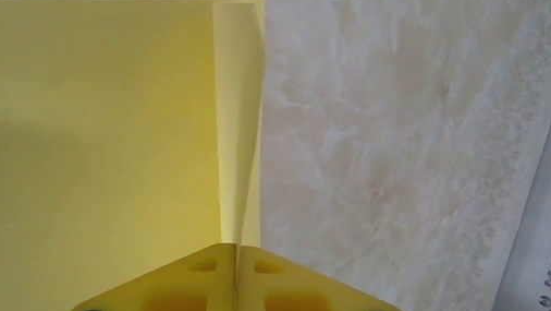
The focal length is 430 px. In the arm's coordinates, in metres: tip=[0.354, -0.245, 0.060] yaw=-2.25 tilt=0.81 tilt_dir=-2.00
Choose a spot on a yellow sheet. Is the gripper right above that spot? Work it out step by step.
Yellow sheet: pixel (102, 118)
Going straight down, the gripper lands at: (137, 207)
Error right in the picture ≈ -0.008 m
Error up in the picture ≈ 0.027 m
Picture right, in the arm's axes = (cos(yaw), sin(yaw)) = (cos(-2.25), sin(-2.25)) = (-0.628, -0.778)
Picture up, in the arm's axes = (-sin(yaw), cos(yaw)) = (0.778, -0.628)
Move = error right × picture right + error up × picture up = -0.008 × (-0.628, -0.778) + 0.027 × (0.778, -0.628) = (0.026, -0.011) m
Target = tip + move = (0.354, -0.245) + (0.026, -0.011) = (0.380, -0.256) m
Distance to move = √(0.026² + (-0.011)²) = 0.028 m
Lined up (within 0.02 m)? 0.028 ≥ 0.02, so no
